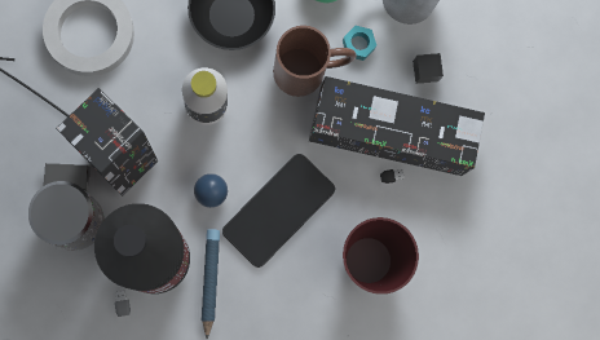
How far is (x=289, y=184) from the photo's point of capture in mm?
1259

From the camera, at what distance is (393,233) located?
3.919 feet

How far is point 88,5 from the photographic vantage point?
1283 millimetres

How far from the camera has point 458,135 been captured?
1216mm

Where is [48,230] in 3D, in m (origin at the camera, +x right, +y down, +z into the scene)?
(-0.288, 0.070, 1.130)

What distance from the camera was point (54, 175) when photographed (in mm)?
1230

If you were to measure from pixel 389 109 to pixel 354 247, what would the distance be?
0.600 feet

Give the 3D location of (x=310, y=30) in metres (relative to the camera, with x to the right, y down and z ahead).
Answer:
(0.013, -0.170, 1.199)

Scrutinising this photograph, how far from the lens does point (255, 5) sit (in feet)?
4.239

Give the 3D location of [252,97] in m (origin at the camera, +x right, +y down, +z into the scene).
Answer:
(-0.061, -0.094, 1.281)

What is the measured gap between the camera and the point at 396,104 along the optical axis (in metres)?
1.216

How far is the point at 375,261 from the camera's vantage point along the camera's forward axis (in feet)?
4.121

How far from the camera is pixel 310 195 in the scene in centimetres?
125.9
